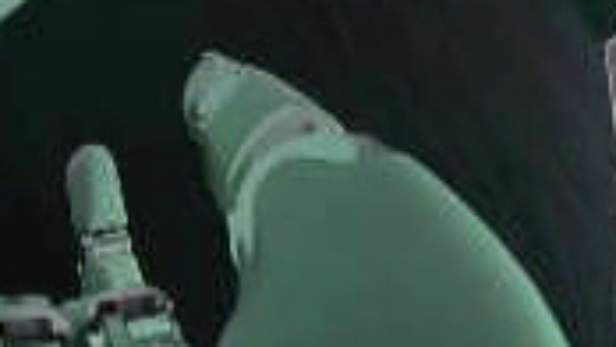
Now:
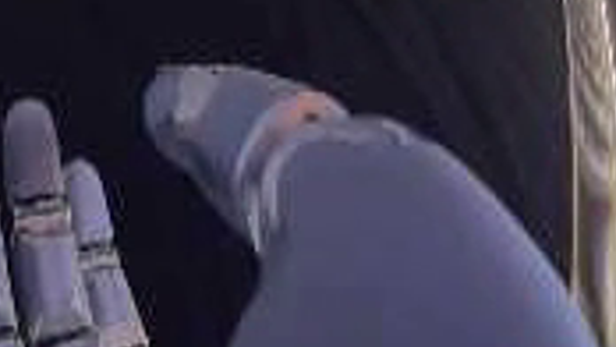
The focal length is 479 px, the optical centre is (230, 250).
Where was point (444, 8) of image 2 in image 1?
[494, 123]
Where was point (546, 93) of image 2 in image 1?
[596, 205]
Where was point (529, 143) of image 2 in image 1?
[579, 256]
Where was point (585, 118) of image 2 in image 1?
out of view
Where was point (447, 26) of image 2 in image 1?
[497, 141]
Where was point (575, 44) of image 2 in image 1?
out of view
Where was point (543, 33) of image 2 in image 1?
[592, 144]
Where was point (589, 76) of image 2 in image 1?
out of view
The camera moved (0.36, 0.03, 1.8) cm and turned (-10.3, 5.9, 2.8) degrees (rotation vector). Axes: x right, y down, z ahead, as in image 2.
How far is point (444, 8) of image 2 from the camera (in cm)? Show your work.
In image 1: (494, 123)
Lens distortion: too large to triangulate
Depth by eye ≈ 121.1 cm
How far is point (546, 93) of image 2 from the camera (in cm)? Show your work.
In image 1: (596, 205)
Lens distortion: too large to triangulate
Depth by eye ≈ 177.6 cm
